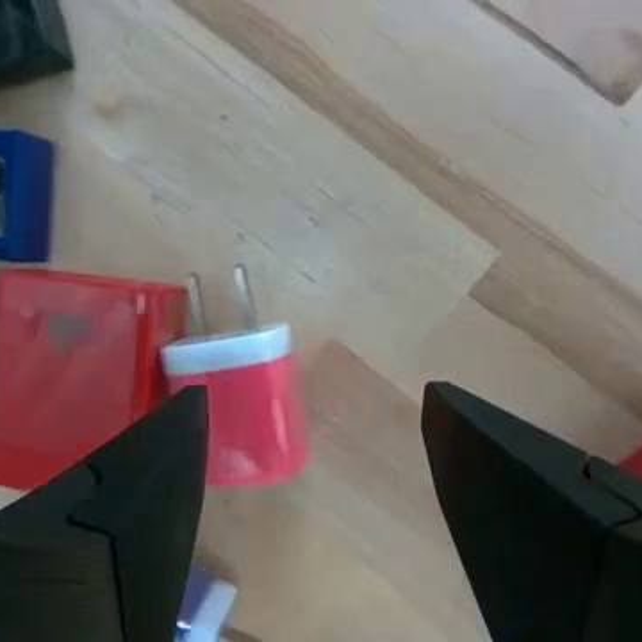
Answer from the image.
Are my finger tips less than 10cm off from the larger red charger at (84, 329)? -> yes
